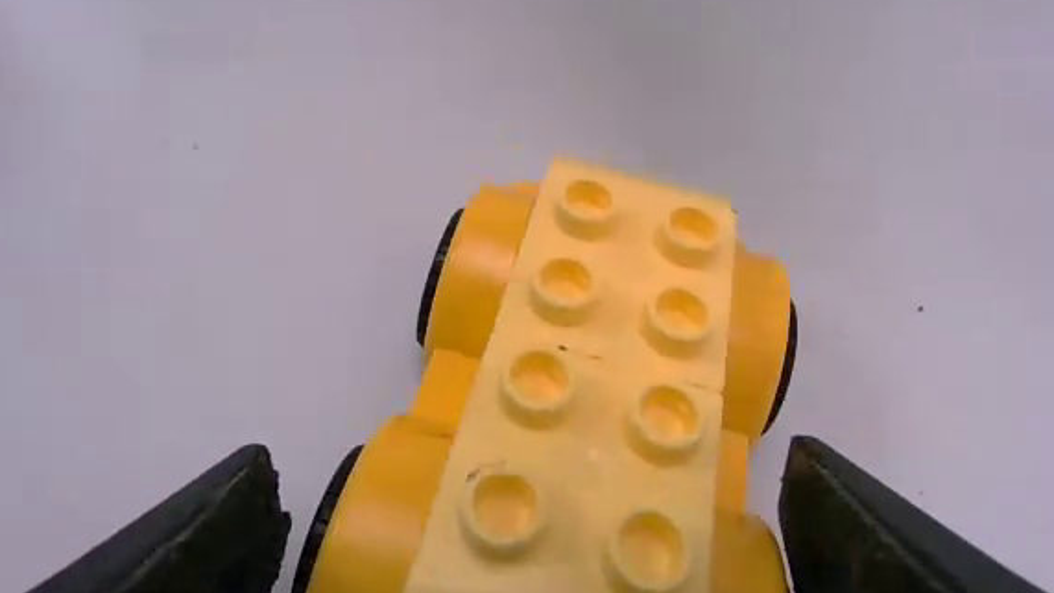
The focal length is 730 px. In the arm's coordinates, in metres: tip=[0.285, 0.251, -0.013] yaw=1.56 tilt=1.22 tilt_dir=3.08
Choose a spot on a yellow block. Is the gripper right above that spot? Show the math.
Yellow block: pixel (567, 542)
Spot straight below the gripper: (531, 482)
Gap right in the image ≈ 0.002 m
Gap up in the image ≈ -0.011 m
Image right, in the arm's axes = (cos(yaw), sin(yaw)) = (cos(1.56), sin(1.56)) = (0.011, 1.000)
Image up, in the arm's axes = (-sin(yaw), cos(yaw)) = (-1.000, 0.011)
Move = gap right × image right + gap up × image up = 0.002 × (0.011, 1.000) + (-0.011) × (-1.000, 0.011) = (0.011, 0.002) m
New position = tip + move = (0.285, 0.251) + (0.011, 0.002) = (0.296, 0.253) m
Length of the move = √(0.011² + 0.002²) = 0.011 m
Lined up (within 0.02 m)? 0.011 < 0.02, so yes
